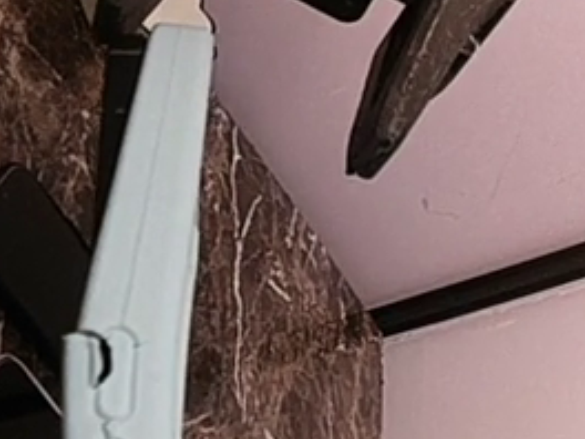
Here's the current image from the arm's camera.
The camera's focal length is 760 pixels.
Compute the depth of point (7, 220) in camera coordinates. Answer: ~37.4 centimetres
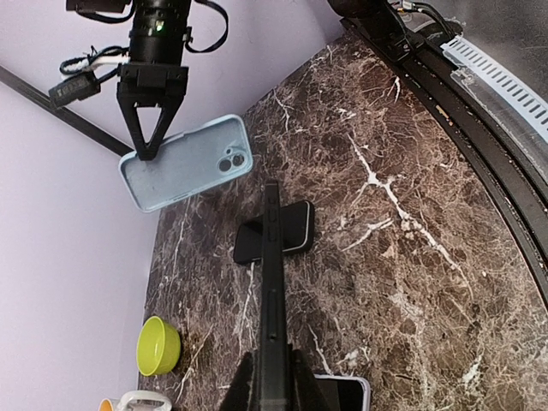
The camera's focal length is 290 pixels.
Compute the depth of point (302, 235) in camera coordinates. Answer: ~38.3 centimetres
